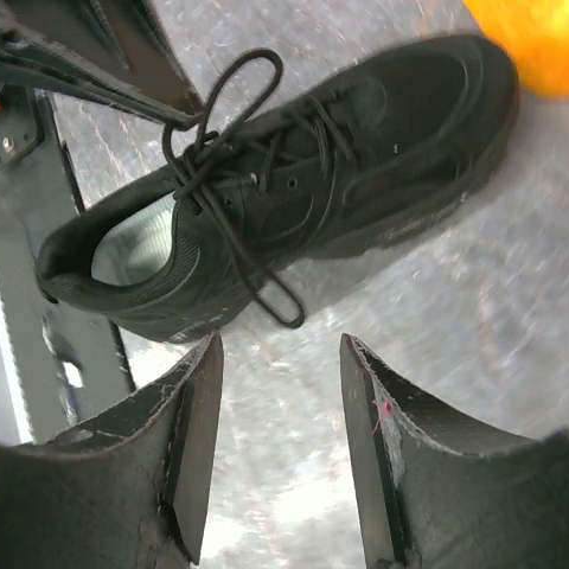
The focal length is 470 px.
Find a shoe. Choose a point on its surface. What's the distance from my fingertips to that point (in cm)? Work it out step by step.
Where the fingertips would meet: pixel (281, 350), depth ≈ 14.9 cm
Shoe: pixel (345, 171), depth ≈ 22.0 cm
Forward = object depth - fingertip depth = 22.0 - 14.9 = 7.1 cm
Right of the fingertips ≈ 3.0 cm
Down from the fingertips ≈ -7.5 cm
Straight-line distance = √(forward² + right² + down²) = √(7.1² + 3.0² + (-7.5)²) = 10.8 cm
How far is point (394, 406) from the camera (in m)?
0.090
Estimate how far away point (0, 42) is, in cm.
16.6
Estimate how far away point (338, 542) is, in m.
0.279
